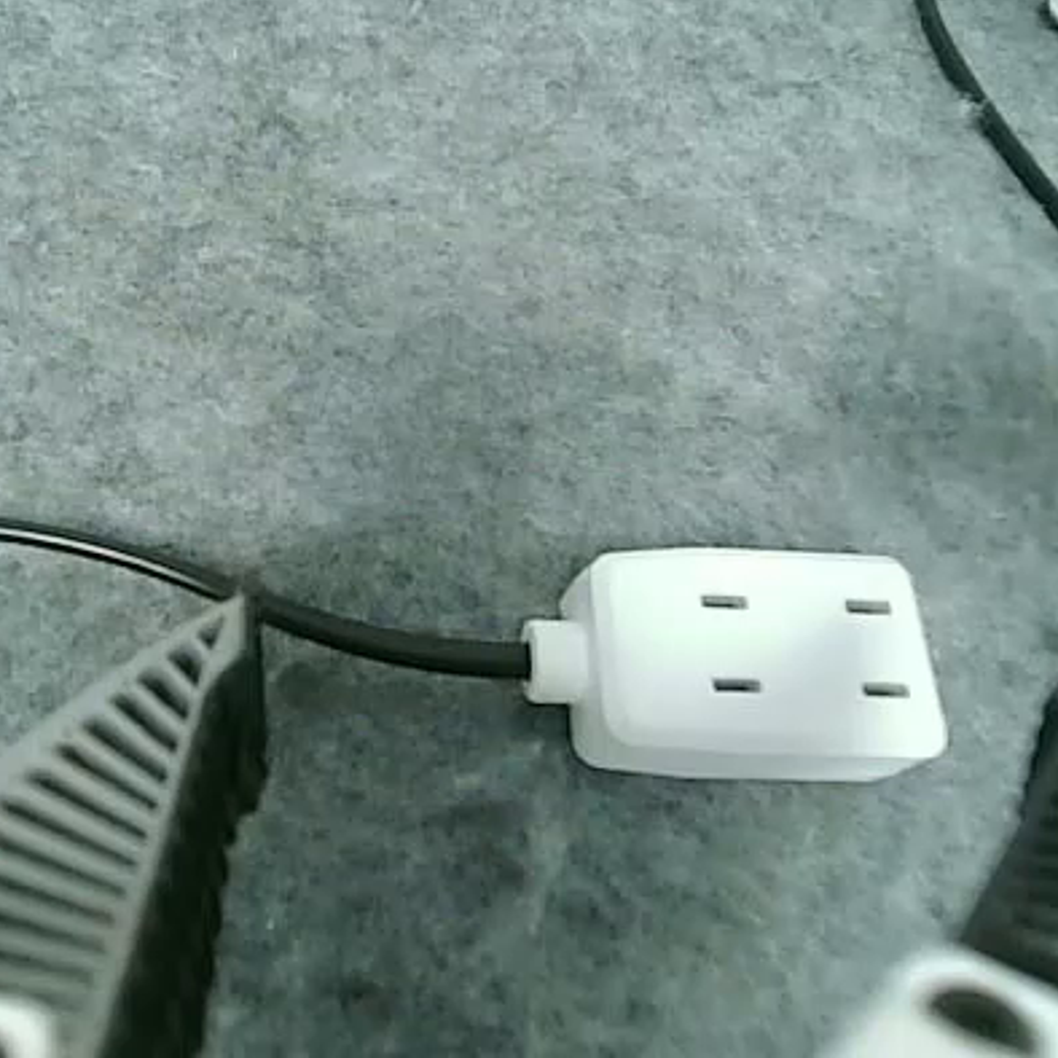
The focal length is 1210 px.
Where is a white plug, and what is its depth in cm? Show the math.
Pixel: (702, 661)
Edges: (532, 659), (929, 668)
Size in the image = sqrt((929 - 532)^2 + (668 - 659)^2) = 397 px
Real size: about 5.6 cm
Distance from the camera = focal length * real size / size in the image = 1210 * 5.6 / 397 = 17.1 cm
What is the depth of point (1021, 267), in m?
0.234
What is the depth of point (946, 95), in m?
0.254
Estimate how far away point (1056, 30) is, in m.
0.270
